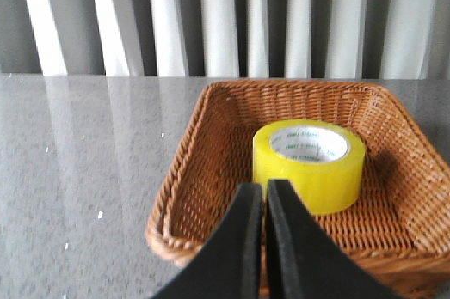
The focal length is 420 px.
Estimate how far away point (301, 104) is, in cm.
56.4
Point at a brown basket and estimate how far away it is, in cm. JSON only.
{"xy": [416, 228], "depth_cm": 36.7}
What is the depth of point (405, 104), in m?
0.673
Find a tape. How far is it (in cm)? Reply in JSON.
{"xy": [317, 155], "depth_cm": 46.0}
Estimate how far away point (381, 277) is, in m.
0.279
